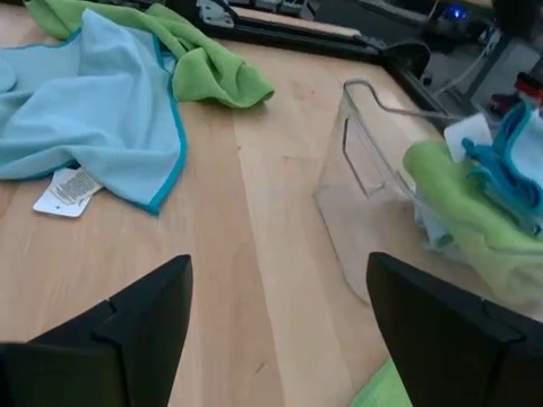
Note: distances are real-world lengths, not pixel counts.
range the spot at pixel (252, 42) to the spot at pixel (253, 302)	48.9 cm.
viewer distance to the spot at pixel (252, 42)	60.8 cm.
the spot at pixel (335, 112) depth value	50.1 cm.
